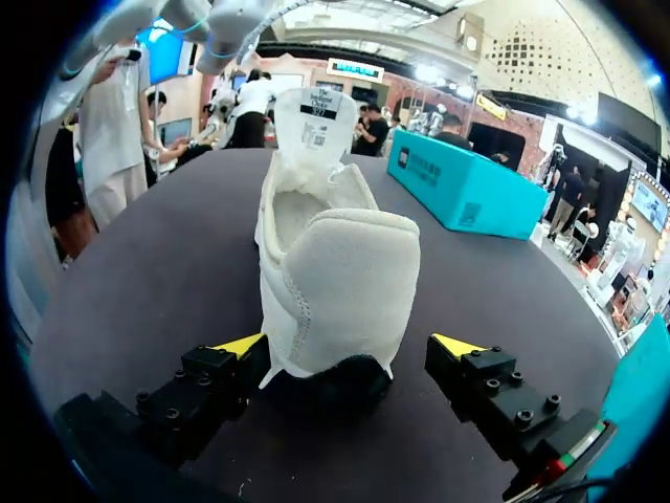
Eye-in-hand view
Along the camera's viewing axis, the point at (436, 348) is 10 cm out.
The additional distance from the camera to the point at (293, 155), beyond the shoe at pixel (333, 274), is 11 cm.
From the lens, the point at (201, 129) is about 304 cm away.
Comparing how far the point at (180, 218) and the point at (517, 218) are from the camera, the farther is the point at (517, 218).
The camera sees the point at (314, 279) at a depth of 8 cm.
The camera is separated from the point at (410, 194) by 49 cm.
